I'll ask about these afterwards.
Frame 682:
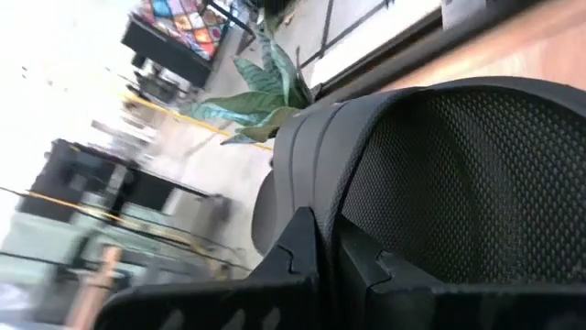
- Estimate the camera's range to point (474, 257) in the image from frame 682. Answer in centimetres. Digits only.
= 11.5
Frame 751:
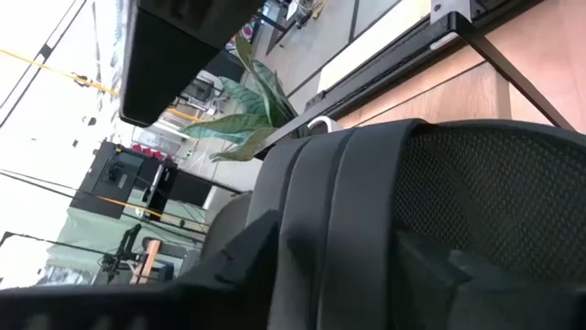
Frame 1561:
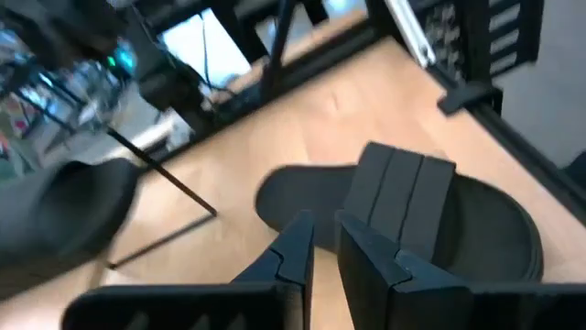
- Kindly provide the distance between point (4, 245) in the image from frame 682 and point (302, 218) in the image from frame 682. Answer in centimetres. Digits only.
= 304.5
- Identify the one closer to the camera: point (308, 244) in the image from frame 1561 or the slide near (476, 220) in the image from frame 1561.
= point (308, 244) in the image from frame 1561
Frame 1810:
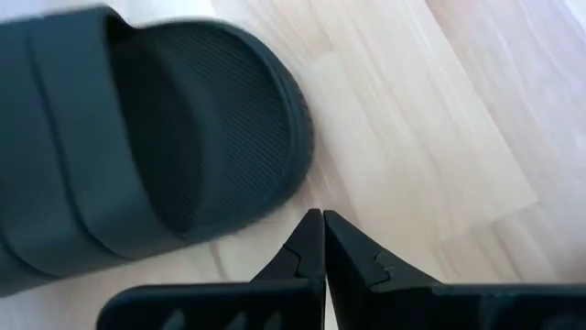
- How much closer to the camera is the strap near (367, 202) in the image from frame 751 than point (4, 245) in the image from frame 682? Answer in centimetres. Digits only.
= 208.4
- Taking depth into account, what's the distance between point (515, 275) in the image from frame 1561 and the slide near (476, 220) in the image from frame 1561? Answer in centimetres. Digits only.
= 4.0
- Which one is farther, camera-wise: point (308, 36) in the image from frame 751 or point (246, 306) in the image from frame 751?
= point (308, 36) in the image from frame 751
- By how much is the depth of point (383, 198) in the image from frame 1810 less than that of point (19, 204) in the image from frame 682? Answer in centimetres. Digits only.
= 196.0
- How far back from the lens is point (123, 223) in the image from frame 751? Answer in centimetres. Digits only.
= 257.7
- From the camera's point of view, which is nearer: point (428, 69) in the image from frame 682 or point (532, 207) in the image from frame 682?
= point (532, 207) in the image from frame 682
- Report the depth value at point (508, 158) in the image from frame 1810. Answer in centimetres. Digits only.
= 11.9
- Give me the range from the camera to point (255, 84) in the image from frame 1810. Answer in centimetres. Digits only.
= 14.0
